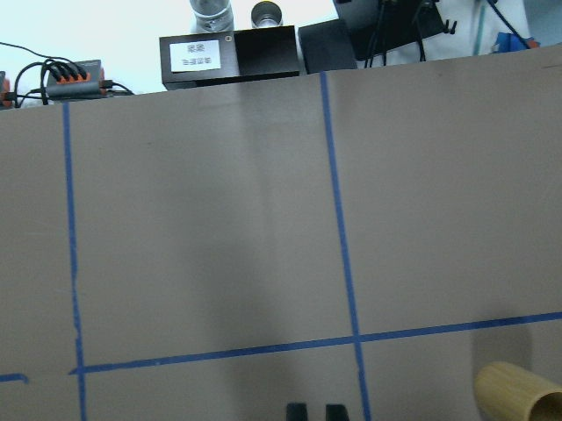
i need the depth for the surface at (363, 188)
Approximately 0.604 m.
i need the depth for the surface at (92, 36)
Approximately 0.753 m.
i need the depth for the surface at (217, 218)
Approximately 0.603 m.
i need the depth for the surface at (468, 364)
Approximately 0.575 m.
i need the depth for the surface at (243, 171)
Approximately 0.610 m.
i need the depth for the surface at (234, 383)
Approximately 0.578 m.
